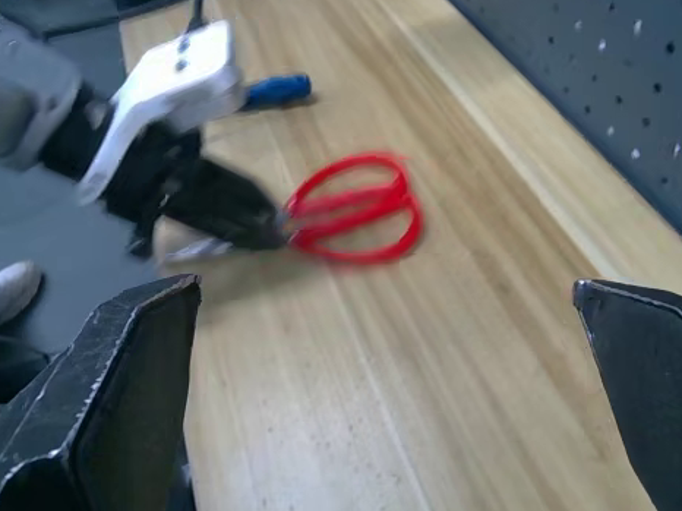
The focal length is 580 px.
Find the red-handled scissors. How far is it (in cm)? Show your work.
Pixel: (354, 208)
Opposite edges: (291, 220), (416, 201)
Size in the image = √((416 - 291)² + (220 - 201)²) = 126 px
Physical size ≈ 7.5 cm
Distance from the camera = focal length × physical size / size in the image = 580 × 7.5 / 126 = 34.5 cm
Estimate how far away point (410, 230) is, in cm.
32.9
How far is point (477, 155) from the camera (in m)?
0.371
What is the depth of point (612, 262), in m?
0.308
